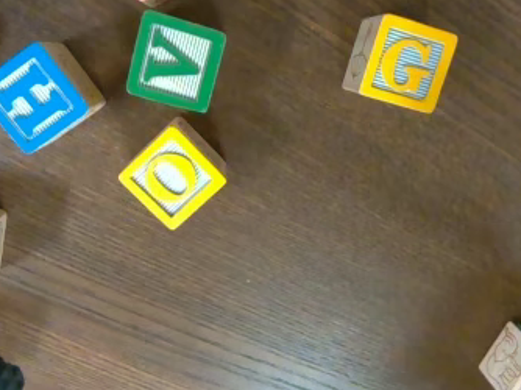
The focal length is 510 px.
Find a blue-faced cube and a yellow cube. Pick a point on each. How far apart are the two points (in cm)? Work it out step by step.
Blue-faced cube: at (39, 94), depth ≈ 18.0 cm
Yellow cube: at (173, 173), depth ≈ 19.3 cm
Offset across the image ≈ 5.3 cm
Depth offset = 19.3 - 18.0 = 1.3 cm
Distance = √(offset across the image² + depth offset²) = √(5.3² + 1.3²) = 5.5 cm
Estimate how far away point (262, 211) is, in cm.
23.2
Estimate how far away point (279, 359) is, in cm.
25.5
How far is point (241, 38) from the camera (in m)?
0.210
